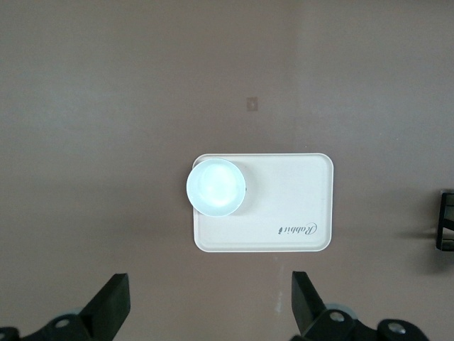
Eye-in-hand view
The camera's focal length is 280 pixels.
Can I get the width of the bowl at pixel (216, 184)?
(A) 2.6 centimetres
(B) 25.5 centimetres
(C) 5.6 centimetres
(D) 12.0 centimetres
(D) 12.0 centimetres
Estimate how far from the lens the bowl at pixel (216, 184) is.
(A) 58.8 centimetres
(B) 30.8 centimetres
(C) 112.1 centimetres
(A) 58.8 centimetres
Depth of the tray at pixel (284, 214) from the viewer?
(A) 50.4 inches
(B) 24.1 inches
(B) 24.1 inches
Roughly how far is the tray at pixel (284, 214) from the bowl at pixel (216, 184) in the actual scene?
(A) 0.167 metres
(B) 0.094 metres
(A) 0.167 metres
